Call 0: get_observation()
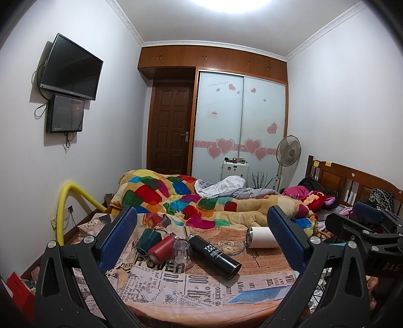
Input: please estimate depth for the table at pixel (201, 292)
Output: ~317 millimeters.
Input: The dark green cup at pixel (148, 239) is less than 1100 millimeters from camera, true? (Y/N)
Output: Y.
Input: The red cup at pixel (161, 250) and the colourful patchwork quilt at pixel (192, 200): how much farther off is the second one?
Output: ~637 millimeters.
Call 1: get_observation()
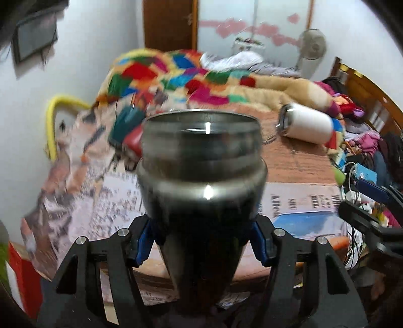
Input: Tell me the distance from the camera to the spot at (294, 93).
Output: ~581 millimeters.
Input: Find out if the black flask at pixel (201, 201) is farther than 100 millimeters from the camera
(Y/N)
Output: N.
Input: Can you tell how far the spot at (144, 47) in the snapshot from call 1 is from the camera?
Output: ~2053 millimeters.
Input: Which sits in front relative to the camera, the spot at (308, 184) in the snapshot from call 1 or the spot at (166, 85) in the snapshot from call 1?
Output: The spot at (308, 184) in the snapshot from call 1.
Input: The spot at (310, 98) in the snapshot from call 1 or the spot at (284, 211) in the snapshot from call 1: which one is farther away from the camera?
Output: The spot at (310, 98) in the snapshot from call 1.
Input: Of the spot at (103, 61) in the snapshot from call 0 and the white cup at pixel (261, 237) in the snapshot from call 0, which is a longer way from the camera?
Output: The spot at (103, 61) in the snapshot from call 0.
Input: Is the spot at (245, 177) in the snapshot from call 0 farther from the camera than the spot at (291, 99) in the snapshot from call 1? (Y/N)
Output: Y.
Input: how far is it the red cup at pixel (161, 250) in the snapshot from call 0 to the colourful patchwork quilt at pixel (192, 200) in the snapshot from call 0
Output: ~640 millimeters.
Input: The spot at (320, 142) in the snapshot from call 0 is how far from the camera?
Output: ~1422 millimeters.
